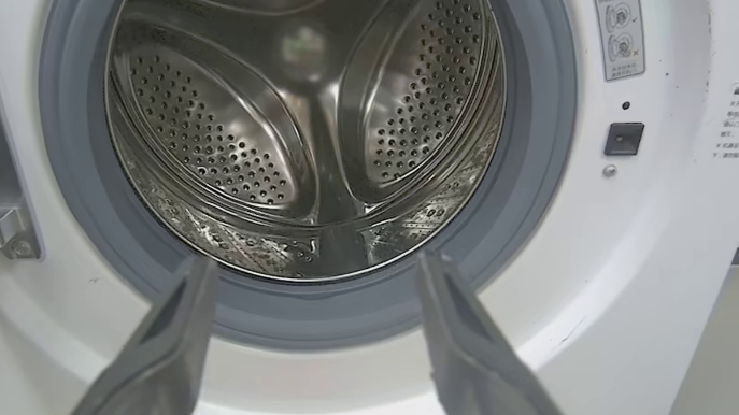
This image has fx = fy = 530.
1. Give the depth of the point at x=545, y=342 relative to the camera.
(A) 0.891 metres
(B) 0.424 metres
B
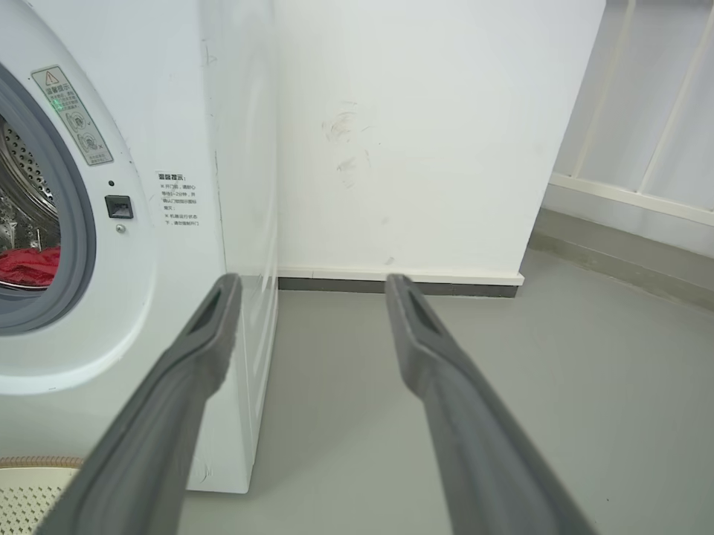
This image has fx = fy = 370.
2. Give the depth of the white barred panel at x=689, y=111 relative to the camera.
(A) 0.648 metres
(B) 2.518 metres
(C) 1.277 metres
C
